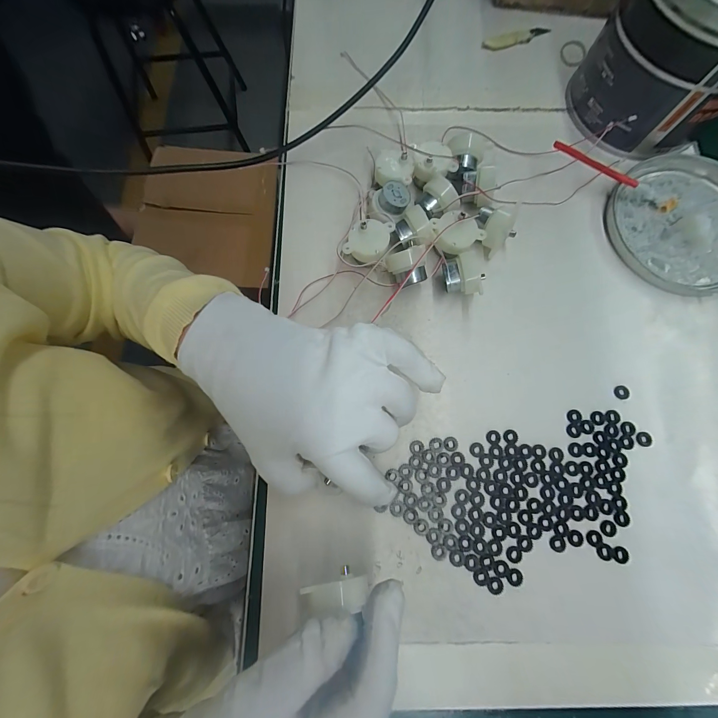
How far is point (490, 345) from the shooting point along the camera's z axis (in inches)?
10.00

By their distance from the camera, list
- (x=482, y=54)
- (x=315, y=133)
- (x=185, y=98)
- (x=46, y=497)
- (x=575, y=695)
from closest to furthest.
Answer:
(x=46, y=497)
(x=575, y=695)
(x=315, y=133)
(x=482, y=54)
(x=185, y=98)

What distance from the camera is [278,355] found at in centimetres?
17.8

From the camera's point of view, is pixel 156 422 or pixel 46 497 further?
pixel 156 422

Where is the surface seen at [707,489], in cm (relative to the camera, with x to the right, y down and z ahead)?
(25.2, 9.5, 22.9)

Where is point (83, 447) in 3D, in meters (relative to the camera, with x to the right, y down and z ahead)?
(-0.156, 0.050, 0.179)

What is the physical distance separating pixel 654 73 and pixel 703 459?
297 mm

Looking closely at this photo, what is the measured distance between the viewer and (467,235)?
250 millimetres

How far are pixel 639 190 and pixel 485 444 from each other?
26.8 centimetres

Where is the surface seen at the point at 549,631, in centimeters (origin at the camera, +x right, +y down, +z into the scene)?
(12.5, 17.9, 20.8)

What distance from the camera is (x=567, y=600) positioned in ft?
0.701

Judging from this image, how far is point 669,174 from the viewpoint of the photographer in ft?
0.953

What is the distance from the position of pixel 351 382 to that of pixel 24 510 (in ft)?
0.549

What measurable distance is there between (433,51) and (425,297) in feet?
0.887

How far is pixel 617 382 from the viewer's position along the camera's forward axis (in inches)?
9.72

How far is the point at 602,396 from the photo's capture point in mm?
245

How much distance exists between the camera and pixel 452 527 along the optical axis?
22.2 cm

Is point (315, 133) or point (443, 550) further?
point (315, 133)

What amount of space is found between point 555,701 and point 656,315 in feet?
0.936

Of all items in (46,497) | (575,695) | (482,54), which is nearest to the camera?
(46,497)

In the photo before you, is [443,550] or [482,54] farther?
[482,54]

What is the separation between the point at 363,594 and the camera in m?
0.165

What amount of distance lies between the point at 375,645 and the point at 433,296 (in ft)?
0.742
